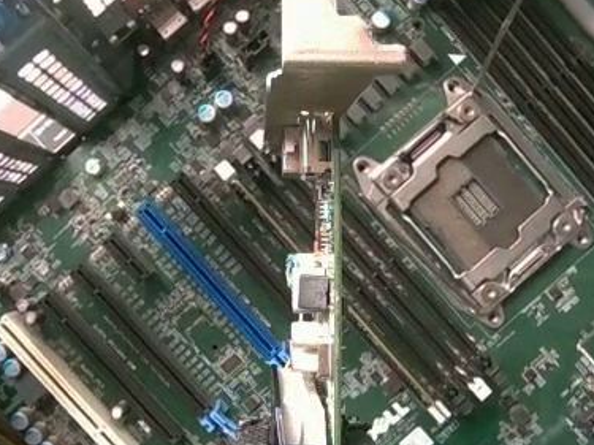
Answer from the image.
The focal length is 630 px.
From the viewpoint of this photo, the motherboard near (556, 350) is 0.297 m away.
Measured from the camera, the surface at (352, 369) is 0.291 m away.
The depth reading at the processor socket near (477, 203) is 0.294 m.
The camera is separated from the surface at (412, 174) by 0.290 m.
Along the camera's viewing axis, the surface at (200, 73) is 0.289 m out.
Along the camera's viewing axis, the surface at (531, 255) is 0.293 m out.
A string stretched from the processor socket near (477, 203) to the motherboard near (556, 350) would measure 0.080 m.
